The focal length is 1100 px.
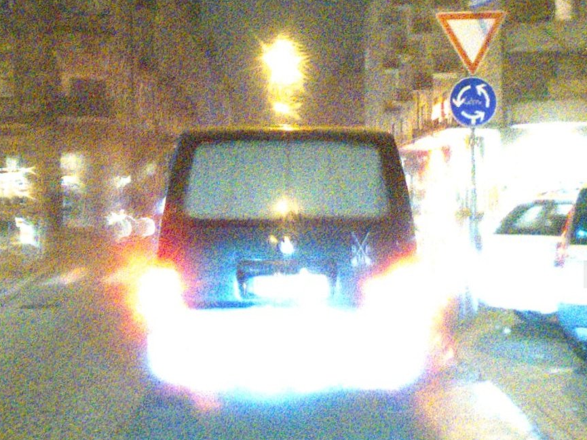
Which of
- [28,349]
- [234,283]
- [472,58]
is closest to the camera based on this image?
[234,283]

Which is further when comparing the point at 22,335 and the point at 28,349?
the point at 22,335

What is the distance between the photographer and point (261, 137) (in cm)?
707

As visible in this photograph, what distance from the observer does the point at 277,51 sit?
23.2 feet

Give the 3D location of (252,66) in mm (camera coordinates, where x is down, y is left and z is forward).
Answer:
(-912, 253, 6784)

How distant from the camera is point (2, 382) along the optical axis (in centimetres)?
906

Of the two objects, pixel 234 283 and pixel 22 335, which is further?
pixel 22 335

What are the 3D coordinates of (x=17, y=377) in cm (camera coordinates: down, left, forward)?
(124, 229, 913)

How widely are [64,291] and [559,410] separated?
10.6 meters

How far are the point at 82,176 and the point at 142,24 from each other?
676 inches

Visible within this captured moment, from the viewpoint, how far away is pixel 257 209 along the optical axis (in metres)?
7.01

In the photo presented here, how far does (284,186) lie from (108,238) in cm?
3492

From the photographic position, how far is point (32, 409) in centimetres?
785

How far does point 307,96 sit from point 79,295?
32.5 feet

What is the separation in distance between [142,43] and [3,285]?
48.7 meters

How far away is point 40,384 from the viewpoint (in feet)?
28.7

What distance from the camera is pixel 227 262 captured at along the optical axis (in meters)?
6.91

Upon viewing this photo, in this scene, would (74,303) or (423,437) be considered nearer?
(423,437)

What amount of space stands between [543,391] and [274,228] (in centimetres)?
286

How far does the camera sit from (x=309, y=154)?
280 inches

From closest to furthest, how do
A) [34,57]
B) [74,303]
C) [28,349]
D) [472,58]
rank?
[28,349] < [472,58] < [74,303] < [34,57]

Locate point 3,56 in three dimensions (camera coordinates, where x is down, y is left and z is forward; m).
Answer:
(-6.67, 12.41, 46.94)

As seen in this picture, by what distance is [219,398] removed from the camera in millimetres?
6940
